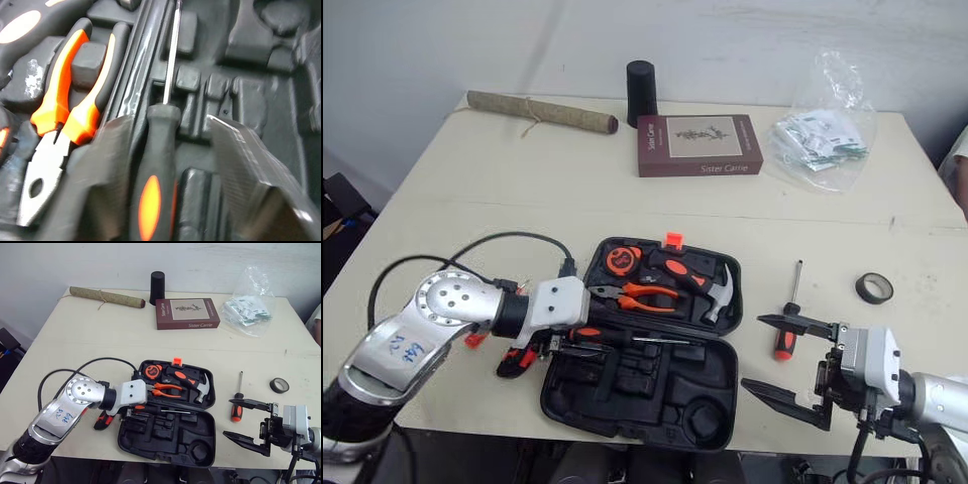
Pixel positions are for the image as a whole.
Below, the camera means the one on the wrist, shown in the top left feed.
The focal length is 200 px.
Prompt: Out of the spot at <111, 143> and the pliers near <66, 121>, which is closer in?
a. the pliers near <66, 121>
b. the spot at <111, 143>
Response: b

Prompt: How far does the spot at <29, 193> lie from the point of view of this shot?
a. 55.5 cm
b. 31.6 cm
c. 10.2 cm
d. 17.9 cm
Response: c

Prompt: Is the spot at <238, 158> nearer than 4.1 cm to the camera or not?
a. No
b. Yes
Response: a

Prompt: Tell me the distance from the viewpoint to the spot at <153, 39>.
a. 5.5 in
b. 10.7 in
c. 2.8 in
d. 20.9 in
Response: a

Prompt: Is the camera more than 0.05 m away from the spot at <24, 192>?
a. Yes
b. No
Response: a

